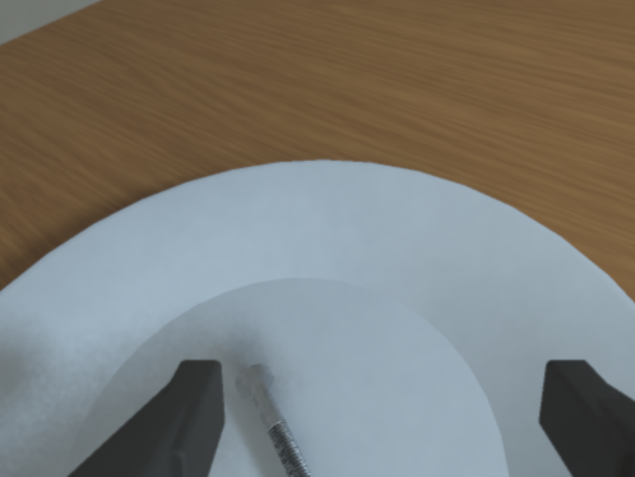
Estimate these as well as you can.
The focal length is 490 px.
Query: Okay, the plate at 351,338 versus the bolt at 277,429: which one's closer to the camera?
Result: The bolt is closest.
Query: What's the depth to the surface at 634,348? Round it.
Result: Roughly 13 cm from the viewpoint.
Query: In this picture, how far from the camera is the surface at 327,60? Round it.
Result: Maybe 30 cm.
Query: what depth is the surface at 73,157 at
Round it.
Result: Close to 26 cm.
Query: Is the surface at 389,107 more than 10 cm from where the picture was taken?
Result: yes
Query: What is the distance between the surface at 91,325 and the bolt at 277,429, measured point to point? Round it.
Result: About 8 cm, straight-line.
